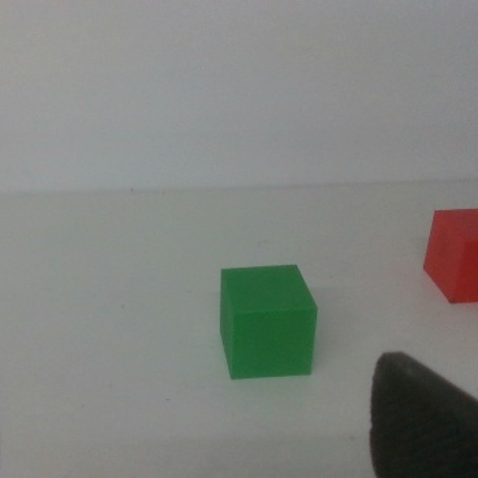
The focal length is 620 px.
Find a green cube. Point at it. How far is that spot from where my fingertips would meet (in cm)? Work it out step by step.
Where the fingertips would meet: pixel (188, 397), depth ≈ 11.9 cm
Green cube: pixel (268, 321), depth ≈ 35.8 cm
Forward = object depth - fingertip depth = 35.8 - 11.9 = 23.9 cm
Right of the fingertips ≈ 5.4 cm
Down from the fingertips ≈ 1.4 cm
Total distance = √(forward² + right² + down²) = √(23.9² + 5.4² + 1.4²) = 24.5 cm
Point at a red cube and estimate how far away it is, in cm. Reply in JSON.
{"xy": [477, 256], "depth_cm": 42.4}
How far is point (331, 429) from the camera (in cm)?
34.2
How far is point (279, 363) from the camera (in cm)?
37.6
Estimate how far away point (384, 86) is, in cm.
59.9
